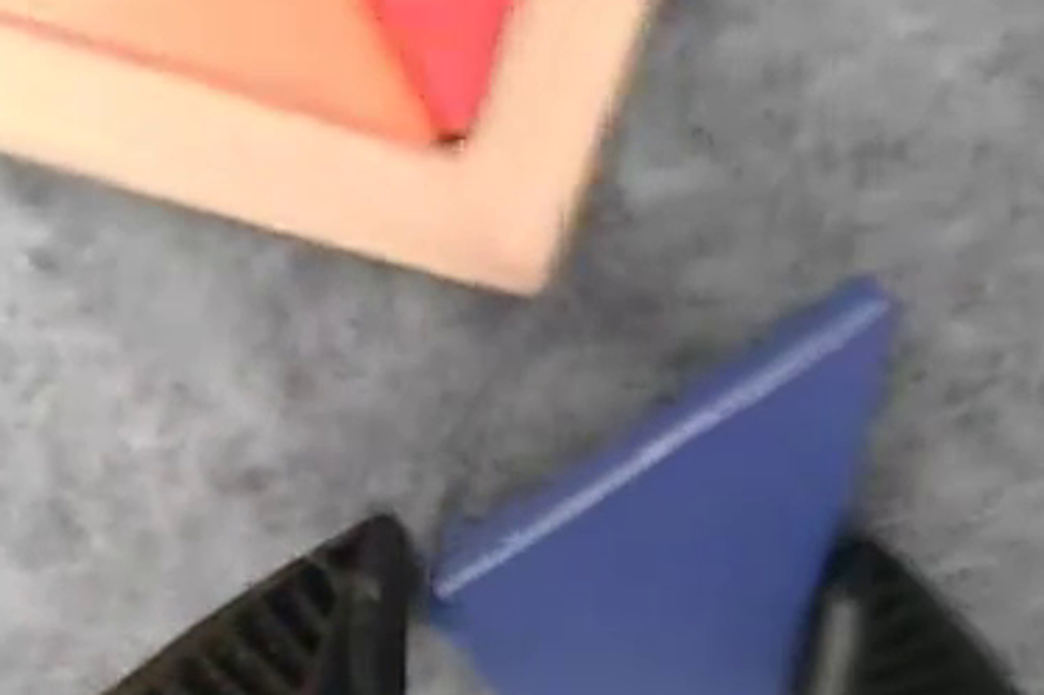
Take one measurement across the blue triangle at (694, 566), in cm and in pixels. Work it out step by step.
Physical span ≈ 2.9 cm
Endpoints: (494, 511), (809, 599)
Apparent span = √((809 - 494)² + (599 - 511)²) = 327 px
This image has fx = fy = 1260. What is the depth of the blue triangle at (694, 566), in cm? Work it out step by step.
Distance = focal length · physical span / apparent span = 1260 · 2.9 / 327 = 11.2 cm
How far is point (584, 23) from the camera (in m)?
0.094
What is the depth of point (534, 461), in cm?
11.8
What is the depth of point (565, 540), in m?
0.115
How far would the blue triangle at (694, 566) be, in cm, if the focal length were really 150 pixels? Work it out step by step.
Distance = focal length · physical span / apparent span = 150 · 2.9 / 327 = 1.3 cm
